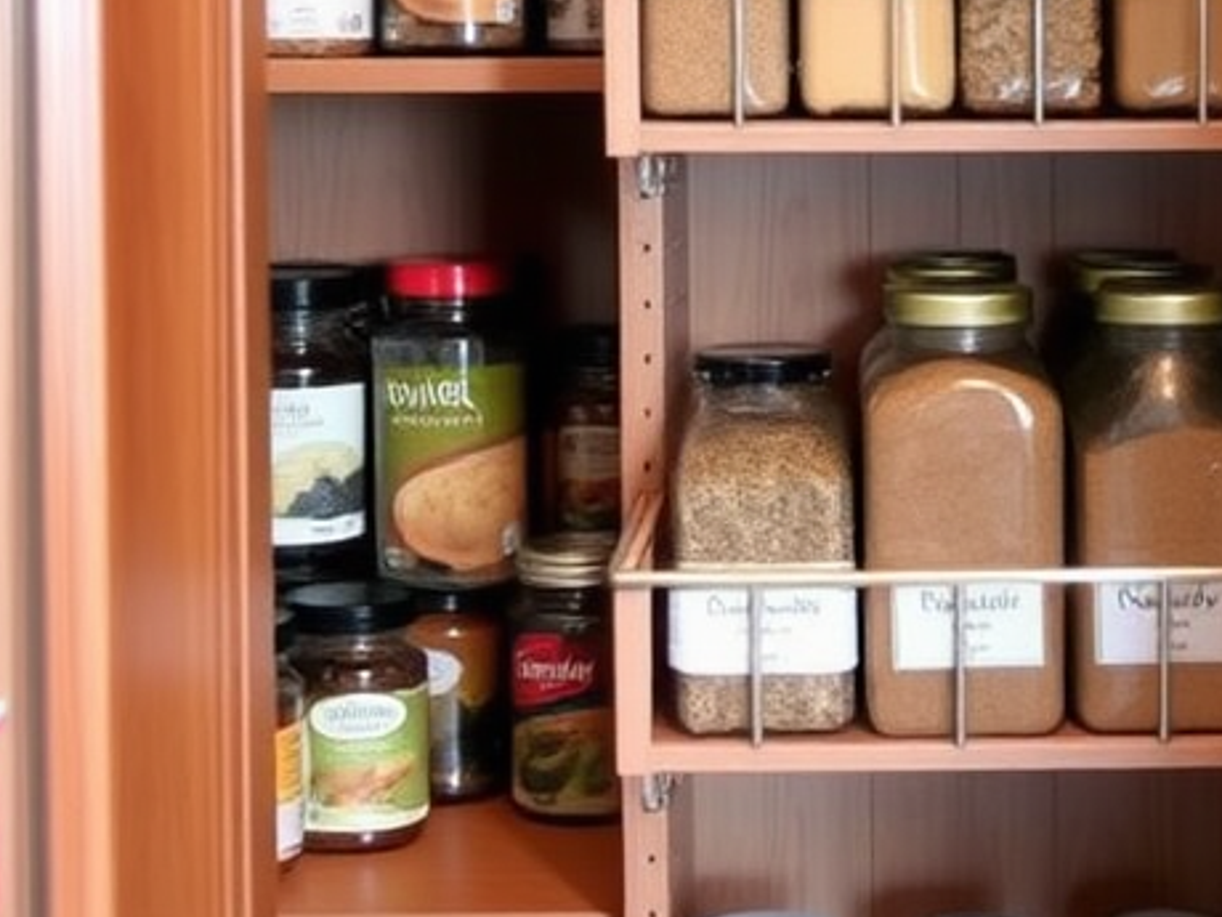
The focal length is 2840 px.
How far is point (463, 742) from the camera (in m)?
1.112
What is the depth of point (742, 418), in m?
0.981
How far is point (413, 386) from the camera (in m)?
1.078
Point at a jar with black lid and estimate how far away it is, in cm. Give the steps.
Pixel: (320, 413)
Endpoints: (312, 570), (320, 261)
Span in the image = √((320 - 312)² + (570 - 261)²) = 309 px
Actual span ≈ 11.6 cm
Depth = focal length · actual span / span in the image = 2840 · 11.6 / 309 = 106.6 cm
